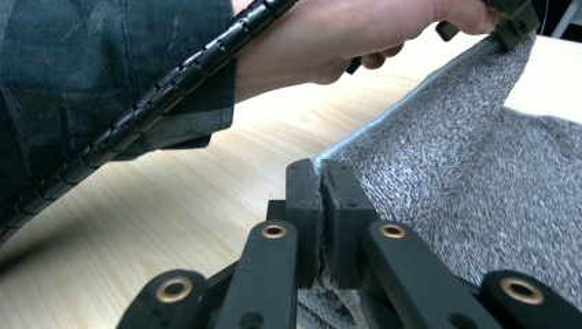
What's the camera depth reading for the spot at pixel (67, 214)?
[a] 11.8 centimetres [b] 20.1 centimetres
[b] 20.1 centimetres

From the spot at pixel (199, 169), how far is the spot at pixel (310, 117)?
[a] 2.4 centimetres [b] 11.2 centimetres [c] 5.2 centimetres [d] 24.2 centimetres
[b] 11.2 centimetres

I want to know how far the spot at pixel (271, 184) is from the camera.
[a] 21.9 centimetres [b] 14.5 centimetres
[a] 21.9 centimetres

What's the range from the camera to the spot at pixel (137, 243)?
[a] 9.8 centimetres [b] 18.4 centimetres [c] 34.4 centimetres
[b] 18.4 centimetres

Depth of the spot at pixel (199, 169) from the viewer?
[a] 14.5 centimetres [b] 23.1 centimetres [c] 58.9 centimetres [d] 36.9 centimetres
[b] 23.1 centimetres

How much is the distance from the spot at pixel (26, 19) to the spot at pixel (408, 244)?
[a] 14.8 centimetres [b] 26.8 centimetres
[a] 14.8 centimetres

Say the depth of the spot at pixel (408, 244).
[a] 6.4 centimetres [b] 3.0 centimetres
[a] 6.4 centimetres

